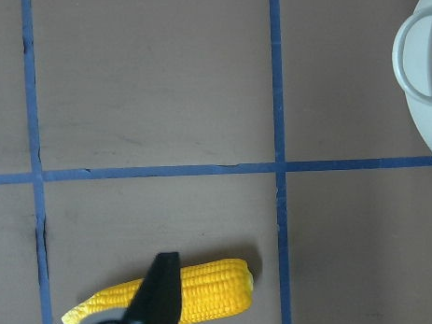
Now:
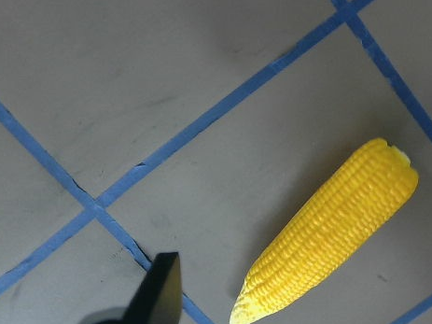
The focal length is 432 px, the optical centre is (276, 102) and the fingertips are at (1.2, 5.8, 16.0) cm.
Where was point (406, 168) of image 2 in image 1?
[244, 292]
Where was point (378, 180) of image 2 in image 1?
[221, 287]
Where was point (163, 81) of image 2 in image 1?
[141, 130]
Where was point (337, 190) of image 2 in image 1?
[193, 276]
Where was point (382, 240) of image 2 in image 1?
out of view
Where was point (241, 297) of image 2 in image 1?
[82, 304]
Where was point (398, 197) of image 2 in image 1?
[227, 308]
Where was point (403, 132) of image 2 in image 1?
[265, 268]
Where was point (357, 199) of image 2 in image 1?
[201, 291]
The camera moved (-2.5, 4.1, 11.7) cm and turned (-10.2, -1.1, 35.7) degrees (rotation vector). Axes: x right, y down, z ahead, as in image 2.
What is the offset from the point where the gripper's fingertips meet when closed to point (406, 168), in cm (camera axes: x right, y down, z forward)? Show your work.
Same point in image 1: (244, 292)
Lens distortion: small
With the camera's turn undone = (244, 292) rotated by (10.2, 1.1, -35.7) degrees = (341, 192)
Disparity in x = 341 − 406 = -65 px
Pixels from centre = 341 − 276 = 65 px
Depth = (focal length × move right − pixels from centre × move ahead) / disparity = (432 × (-2.5) − 65 × 11.7) / (-65) = (-1080 − 760.5) / (-65) = -1840.5 / (-65) = 28.3 cm
Right of the camera = (x − centre x) × depth / focal length = (406 − 276) × 28.3 / 432 = 8.5 cm
Down from the camera = (y − centre y) × depth / focal length = (168 − 102) × 28.3 / 432 = 4.3 cm
From the fingertips = (right, down, depth) − fingertips = (8.5, 4.3, 28.3) − (1.2, 5.8, 16.0) = (7.3, -1.5, 12.3) cm
Would closing now pinch that exact spot? no
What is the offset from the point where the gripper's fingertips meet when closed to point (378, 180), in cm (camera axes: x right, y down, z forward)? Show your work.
Same point in image 1: (221, 287)
Lens distortion: small
With the camera's turn undone = (221, 287) rotated by (10.2, 1.1, -35.7) degrees = (321, 201)
Disparity in x = 321 − 378 = -57 px
Pixels from centre = 321 − 276 = 45 px
Depth = (focal length × move right − pixels from centre × move ahead) / disparity = (432 × (-2.5) − 45 × 11.7) / (-57) = (-1080 − 526.5) / (-57) = -1606.5 / (-57) = 28.2 cm
Right of the camera = (x − centre x) × depth / focal length = (378 − 276) × 28.2 / 432 = 6.7 cm
Down from the camera = (y − centre y) × depth / focal length = (180 − 102) × 28.2 / 432 = 5.1 cm
From the fingertips = (right, down, depth) − fingertips = (6.7, 5.1, 28.2) − (1.2, 5.8, 16.0) = (5.5, -0.7, 12.2) cm
Would closing now pinch that exact spot? no
